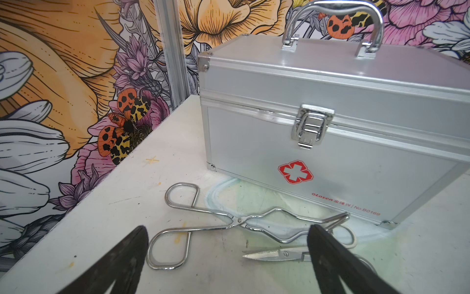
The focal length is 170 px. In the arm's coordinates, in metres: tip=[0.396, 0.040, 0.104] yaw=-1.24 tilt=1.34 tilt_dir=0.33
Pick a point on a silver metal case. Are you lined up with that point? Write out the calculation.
Silver metal case: pixel (330, 127)
Where the gripper would land if lowered straight down: (229, 283)
Error right in the picture ≈ 0.095 m
Error up in the picture ≈ 0.089 m
Picture right, in the arm's axes = (cos(yaw), sin(yaw)) = (cos(-1.24), sin(-1.24)) = (0.325, -0.946)
Picture up, in the arm's axes = (-sin(yaw), cos(yaw)) = (0.946, 0.325)
Move = error right · picture right + error up · picture up = 0.095 · (0.325, -0.946) + 0.089 · (0.946, 0.325) = (0.115, -0.061) m
Target = tip + move = (0.396, 0.040) + (0.115, -0.061) = (0.511, -0.021) m
Distance to move = √(0.115² + (-0.061)²) = 0.130 m
Lined up (within 0.02 m)? 0.130 ≥ 0.02, so no
